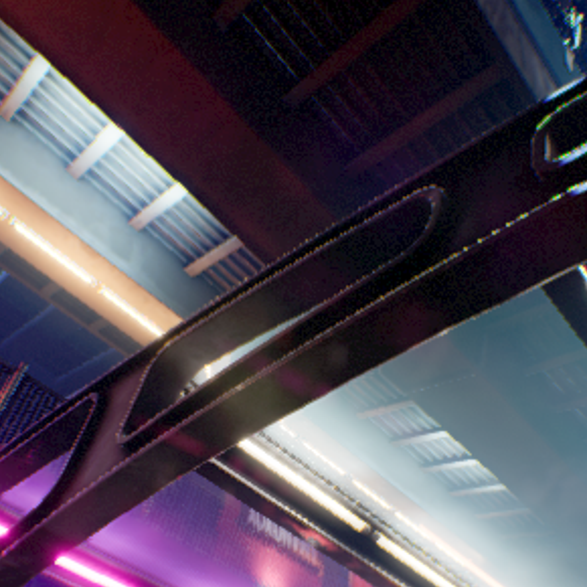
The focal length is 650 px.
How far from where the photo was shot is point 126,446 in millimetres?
3881

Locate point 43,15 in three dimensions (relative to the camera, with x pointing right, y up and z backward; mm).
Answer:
(-3996, 4254, -11418)

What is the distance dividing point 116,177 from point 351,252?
1328 centimetres

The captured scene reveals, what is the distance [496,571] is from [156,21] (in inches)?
838

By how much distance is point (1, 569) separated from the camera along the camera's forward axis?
421cm

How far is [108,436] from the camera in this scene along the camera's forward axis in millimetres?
4342

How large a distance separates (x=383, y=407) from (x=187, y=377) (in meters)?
15.4

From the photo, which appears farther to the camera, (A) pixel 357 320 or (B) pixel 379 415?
(B) pixel 379 415

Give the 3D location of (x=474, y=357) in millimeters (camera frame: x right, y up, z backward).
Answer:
(4162, -1555, -15057)

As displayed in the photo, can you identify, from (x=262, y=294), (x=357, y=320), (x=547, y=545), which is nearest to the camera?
(x=357, y=320)

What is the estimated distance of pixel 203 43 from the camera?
11.8 m

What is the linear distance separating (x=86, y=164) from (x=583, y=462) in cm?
1492

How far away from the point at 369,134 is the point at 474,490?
13.6 metres

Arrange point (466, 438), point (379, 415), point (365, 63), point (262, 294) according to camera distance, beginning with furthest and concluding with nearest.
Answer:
point (379, 415), point (466, 438), point (365, 63), point (262, 294)

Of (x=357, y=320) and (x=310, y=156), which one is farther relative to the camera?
(x=310, y=156)

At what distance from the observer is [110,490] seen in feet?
12.4

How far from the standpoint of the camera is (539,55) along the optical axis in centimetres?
1268

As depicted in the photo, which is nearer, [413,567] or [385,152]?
[413,567]

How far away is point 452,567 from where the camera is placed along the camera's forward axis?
23.9 metres

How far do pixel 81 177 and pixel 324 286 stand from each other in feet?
42.9

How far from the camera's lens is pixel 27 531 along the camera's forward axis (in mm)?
4322

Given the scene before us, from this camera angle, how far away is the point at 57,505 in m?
4.22

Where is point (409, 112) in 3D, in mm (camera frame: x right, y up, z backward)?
(2115, 3144, -12953)
